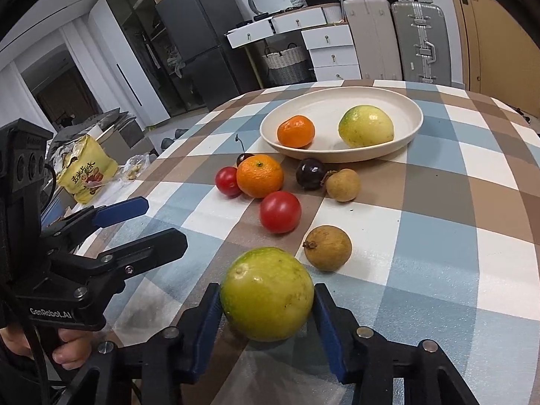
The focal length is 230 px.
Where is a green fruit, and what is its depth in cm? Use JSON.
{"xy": [267, 293], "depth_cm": 10.1}
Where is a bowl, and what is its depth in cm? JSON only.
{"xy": [401, 101], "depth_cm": 27.9}
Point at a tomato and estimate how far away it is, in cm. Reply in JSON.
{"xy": [280, 212], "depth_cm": 20.4}
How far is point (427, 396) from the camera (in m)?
0.043
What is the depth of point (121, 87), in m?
2.907
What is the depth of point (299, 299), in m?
0.105
